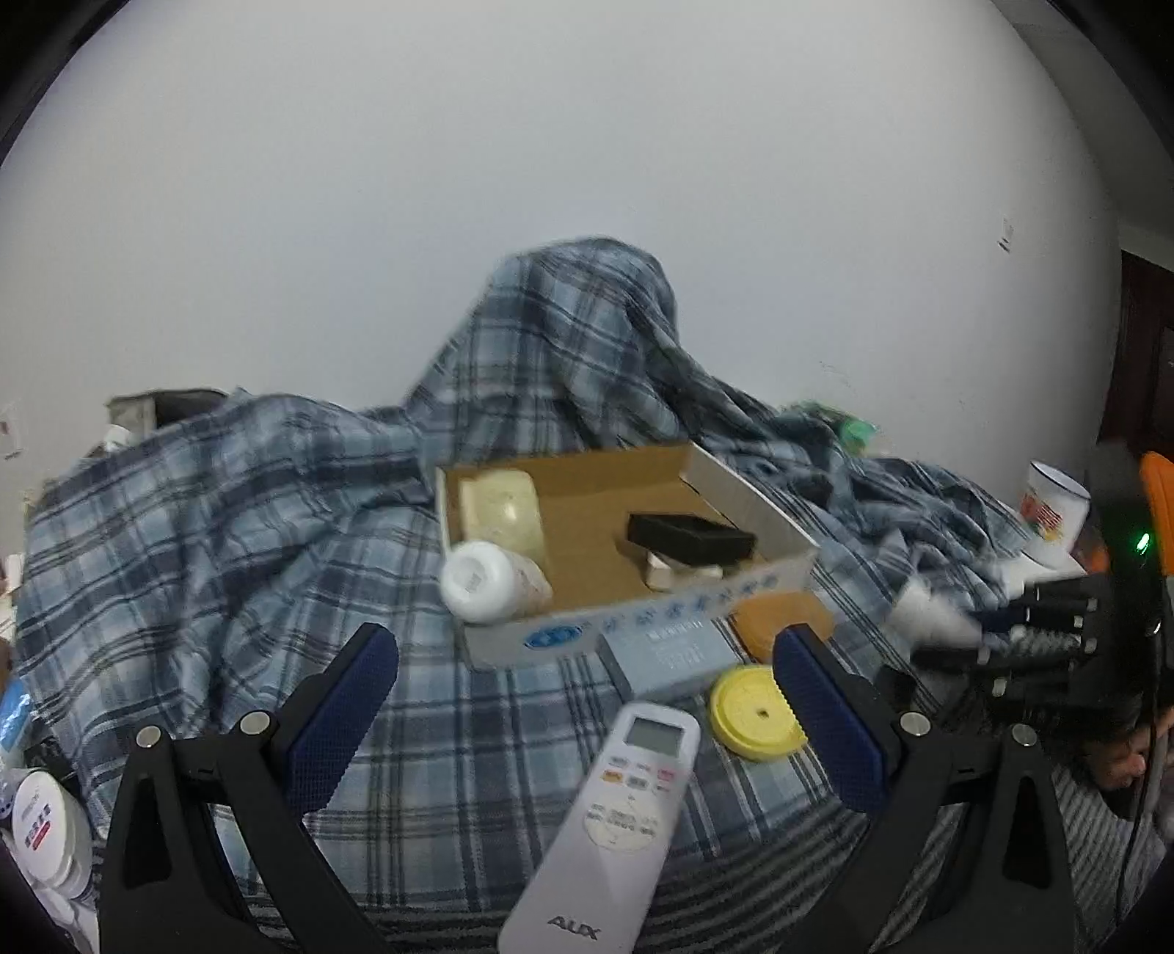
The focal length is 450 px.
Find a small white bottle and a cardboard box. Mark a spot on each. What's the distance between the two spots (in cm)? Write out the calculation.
Small white bottle: pixel (486, 584), depth ≈ 19.9 cm
Cardboard box: pixel (588, 494), depth ≈ 41.2 cm
Gap across the image ≈ 6.2 cm
Depth gap = 41.2 - 19.9 = 21.3 cm
Total distance = √(gap across the image² + depth gap²) = √(6.2² + 21.3²) = 22.2 cm
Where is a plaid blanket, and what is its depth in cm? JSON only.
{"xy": [202, 568], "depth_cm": 22.7}
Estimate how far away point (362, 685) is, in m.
0.083
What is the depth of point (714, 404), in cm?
41.7
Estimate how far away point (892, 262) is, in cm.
57.5
